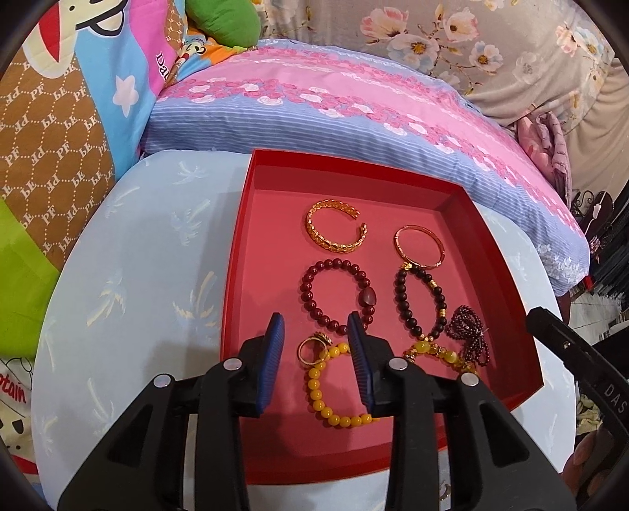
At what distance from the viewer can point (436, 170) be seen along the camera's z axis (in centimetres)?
32.2

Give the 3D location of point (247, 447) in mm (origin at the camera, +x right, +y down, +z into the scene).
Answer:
(-41, 119, 110)

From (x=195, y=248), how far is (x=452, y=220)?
0.916 feet

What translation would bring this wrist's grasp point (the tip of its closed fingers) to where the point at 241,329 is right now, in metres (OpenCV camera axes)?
(-0.050, 0.016, 0.025)

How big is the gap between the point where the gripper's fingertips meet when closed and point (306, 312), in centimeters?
4.4

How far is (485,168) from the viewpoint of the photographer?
35.2 centimetres

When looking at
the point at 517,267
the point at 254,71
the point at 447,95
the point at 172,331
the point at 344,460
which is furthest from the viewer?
the point at 447,95

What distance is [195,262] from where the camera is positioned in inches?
7.06

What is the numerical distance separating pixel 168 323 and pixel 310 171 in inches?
7.15

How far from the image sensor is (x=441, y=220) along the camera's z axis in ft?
0.88

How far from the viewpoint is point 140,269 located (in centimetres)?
16.3

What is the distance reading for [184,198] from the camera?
0.21 m

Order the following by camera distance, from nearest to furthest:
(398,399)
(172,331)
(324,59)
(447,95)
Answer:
(398,399)
(172,331)
(324,59)
(447,95)

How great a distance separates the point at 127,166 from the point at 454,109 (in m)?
0.90

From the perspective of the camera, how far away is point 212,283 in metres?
0.17

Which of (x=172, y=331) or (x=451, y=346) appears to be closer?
(x=172, y=331)

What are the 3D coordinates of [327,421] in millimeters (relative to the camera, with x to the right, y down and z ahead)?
(8, 106, 129)

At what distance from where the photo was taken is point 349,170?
225 millimetres

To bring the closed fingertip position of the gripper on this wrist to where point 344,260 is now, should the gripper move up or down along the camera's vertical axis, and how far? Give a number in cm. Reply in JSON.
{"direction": "up", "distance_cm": 3.1}

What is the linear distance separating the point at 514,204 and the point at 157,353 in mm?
564

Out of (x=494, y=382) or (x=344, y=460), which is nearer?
(x=344, y=460)

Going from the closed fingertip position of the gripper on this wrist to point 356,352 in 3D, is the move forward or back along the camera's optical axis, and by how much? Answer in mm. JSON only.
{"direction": "back", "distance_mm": 33}

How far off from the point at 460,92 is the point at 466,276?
1.09 meters

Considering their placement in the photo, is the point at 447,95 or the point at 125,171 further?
the point at 447,95

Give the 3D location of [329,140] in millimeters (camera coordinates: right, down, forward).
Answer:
(20, -156, 303)

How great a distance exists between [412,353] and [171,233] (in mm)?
225

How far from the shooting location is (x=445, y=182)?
238 mm
